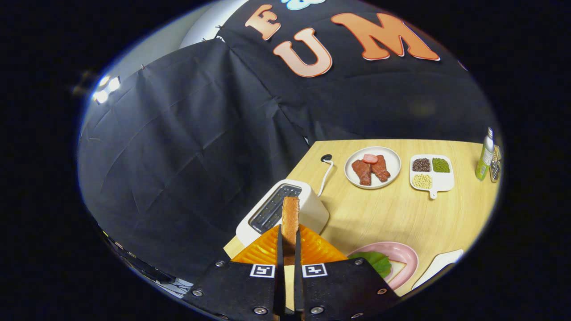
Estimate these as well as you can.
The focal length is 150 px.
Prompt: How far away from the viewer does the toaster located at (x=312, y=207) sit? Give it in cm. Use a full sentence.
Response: From the viewpoint of this photo, the toaster located at (x=312, y=207) is 32.2 cm away.

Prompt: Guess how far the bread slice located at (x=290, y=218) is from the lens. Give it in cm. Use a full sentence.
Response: Along the camera's viewing axis, the bread slice located at (x=290, y=218) is 13.1 cm out.

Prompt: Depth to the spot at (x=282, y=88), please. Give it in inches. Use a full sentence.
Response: In camera coordinates, the spot at (x=282, y=88) has a depth of 34.6 in.

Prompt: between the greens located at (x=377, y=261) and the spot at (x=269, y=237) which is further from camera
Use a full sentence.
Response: Of the greens located at (x=377, y=261) and the spot at (x=269, y=237), the more remote from the camera is the greens located at (x=377, y=261).

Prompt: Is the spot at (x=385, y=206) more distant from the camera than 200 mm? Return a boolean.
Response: True

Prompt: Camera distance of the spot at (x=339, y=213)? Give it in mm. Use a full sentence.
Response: The camera is separated from the spot at (x=339, y=213) by 405 mm.

